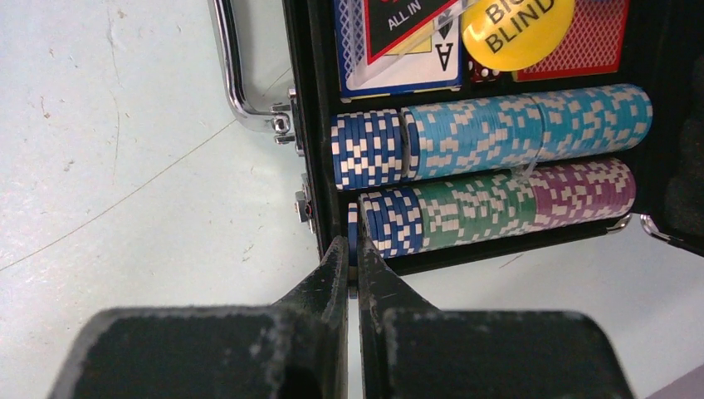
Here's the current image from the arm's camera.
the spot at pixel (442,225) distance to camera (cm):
19.2
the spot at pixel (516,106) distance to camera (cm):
18.5
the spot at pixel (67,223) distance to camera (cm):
20.0
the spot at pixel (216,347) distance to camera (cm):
3.2
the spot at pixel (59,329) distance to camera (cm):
22.0
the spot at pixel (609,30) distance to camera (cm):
19.5
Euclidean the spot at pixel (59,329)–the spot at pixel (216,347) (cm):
26.3
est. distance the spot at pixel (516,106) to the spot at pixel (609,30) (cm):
7.3
